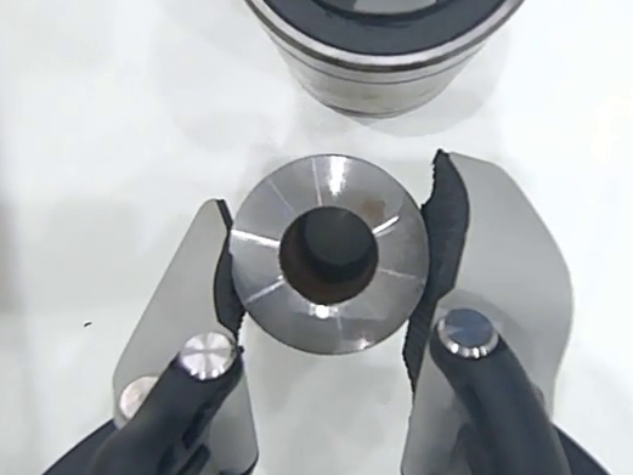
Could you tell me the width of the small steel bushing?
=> Somewhere near 1.4 in.
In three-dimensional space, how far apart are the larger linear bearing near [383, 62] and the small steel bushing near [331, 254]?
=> It comes to 1.4 in.
